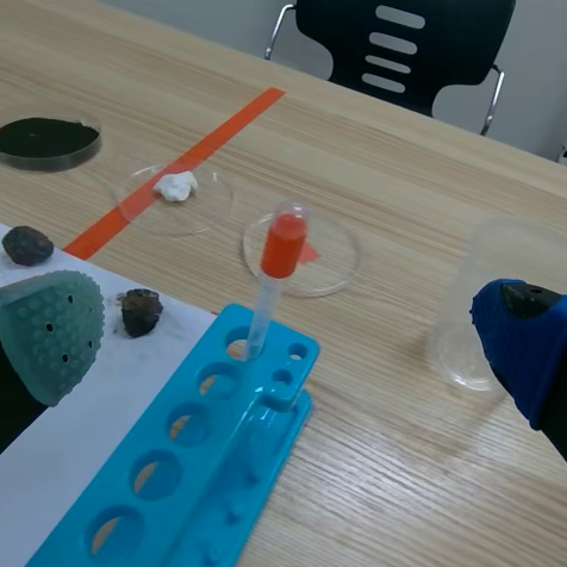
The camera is 25.3 cm above the tabletop.
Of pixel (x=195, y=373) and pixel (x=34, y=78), pixel (x=195, y=373) is higher.
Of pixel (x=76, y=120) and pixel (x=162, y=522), pixel (x=162, y=522) is higher.
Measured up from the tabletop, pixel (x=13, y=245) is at 1.6 cm.
